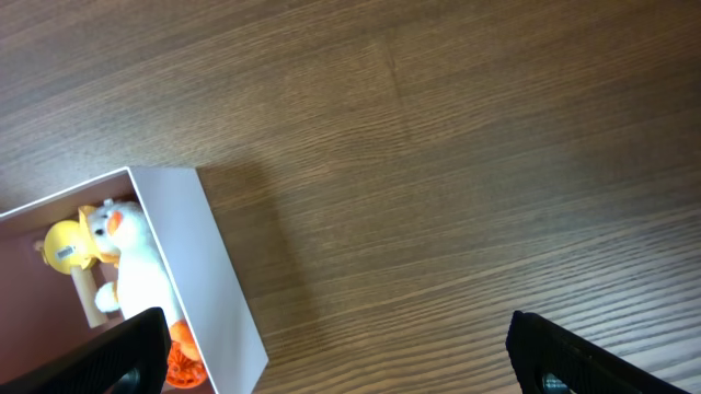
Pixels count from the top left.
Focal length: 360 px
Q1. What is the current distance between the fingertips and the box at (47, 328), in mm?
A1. Roughly 383 mm.

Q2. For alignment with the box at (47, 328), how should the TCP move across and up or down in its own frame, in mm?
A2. Left: 286 mm, then down: 183 mm.

